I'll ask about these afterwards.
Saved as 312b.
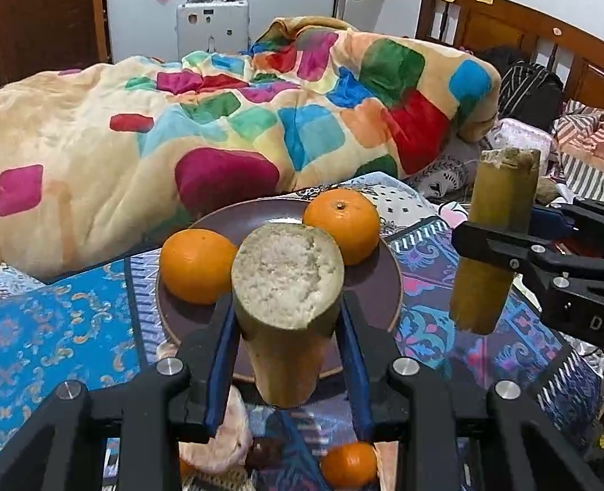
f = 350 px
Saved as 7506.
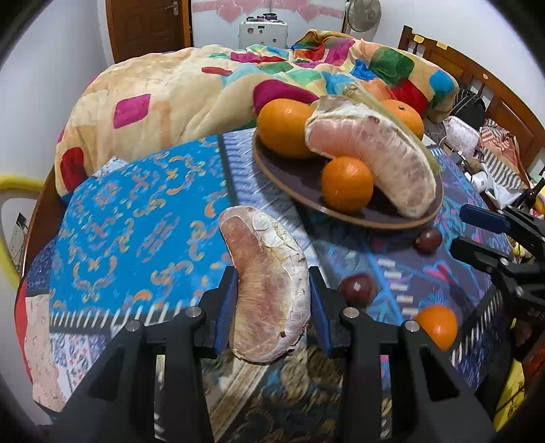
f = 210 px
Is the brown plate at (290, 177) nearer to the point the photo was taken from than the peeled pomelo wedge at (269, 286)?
no
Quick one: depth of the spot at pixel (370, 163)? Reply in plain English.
13.0 centimetres, roughly.
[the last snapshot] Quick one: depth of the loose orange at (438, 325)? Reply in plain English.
Depth: 7.9 centimetres.
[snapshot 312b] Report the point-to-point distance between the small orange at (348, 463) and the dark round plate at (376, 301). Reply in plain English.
Approximately 13.0 centimetres.
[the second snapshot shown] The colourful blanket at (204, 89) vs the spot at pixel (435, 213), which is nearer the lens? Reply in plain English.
The spot at pixel (435, 213), by the look of it.
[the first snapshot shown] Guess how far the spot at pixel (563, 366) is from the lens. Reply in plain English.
About 22.5 centimetres from the camera.
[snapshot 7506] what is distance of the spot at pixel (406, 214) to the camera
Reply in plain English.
The depth is 12.9 centimetres.
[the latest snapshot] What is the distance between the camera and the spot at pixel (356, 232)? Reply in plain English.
Its depth is about 14.6 centimetres.
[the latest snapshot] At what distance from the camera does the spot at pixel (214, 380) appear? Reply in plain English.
Maybe 8.7 centimetres.
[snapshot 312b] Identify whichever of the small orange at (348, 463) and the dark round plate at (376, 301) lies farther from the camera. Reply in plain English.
the dark round plate
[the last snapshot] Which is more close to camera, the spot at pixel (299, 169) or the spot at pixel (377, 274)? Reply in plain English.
Going with the spot at pixel (377, 274).
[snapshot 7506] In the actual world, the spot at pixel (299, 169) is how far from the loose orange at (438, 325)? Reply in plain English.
It's about 15.6 centimetres.
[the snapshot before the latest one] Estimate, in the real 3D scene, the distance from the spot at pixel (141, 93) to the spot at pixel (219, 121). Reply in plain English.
My estimate is 26.3 centimetres.
